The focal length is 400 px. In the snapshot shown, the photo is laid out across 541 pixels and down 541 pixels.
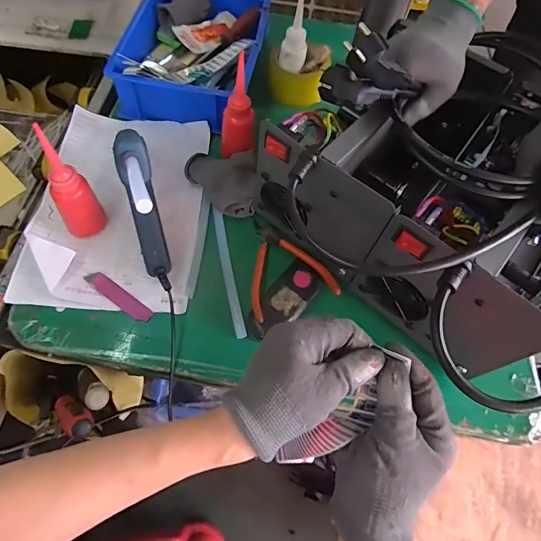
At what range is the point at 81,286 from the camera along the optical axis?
46.6 centimetres

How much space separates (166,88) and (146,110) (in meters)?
0.057

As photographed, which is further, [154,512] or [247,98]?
[154,512]

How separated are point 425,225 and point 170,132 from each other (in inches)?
15.78

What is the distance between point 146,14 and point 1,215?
1.315ft

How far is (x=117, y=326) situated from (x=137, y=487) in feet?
0.694

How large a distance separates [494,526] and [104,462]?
2.740 feet

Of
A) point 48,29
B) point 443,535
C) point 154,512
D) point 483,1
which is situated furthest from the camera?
point 154,512

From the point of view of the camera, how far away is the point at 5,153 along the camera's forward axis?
2.131 ft

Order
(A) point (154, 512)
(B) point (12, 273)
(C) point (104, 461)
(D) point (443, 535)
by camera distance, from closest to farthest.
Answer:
1. (C) point (104, 461)
2. (B) point (12, 273)
3. (D) point (443, 535)
4. (A) point (154, 512)

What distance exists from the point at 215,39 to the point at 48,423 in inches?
24.33

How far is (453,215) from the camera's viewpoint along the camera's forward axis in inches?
15.52

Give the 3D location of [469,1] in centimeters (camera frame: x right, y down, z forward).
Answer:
(20.4, -27.6, 38.8)

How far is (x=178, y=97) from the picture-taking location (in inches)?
21.25

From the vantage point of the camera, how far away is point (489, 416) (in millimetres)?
453

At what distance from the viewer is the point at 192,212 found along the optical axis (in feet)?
1.721

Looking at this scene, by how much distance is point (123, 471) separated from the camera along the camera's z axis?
27.7 cm

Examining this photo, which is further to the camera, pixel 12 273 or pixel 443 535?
pixel 443 535

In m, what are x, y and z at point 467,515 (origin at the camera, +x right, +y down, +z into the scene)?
(0.372, 0.459, 0.840)

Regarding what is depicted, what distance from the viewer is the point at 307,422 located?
0.289 m

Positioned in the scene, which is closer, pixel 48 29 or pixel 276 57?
pixel 276 57

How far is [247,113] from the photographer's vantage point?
1.632ft

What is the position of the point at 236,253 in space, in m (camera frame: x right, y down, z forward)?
(-0.045, -0.024, 0.504)
